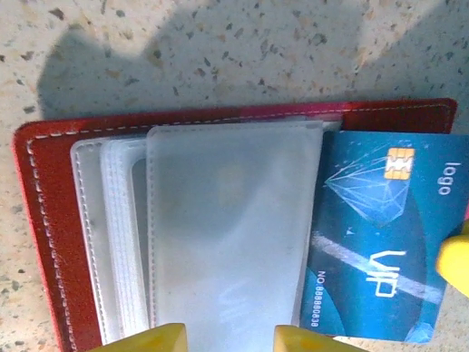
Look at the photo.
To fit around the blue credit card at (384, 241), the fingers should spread 1.9 inches.
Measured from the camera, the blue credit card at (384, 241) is 5.0 inches away.
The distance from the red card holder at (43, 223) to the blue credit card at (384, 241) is 4.3 inches.
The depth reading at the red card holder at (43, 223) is 3.5 inches.
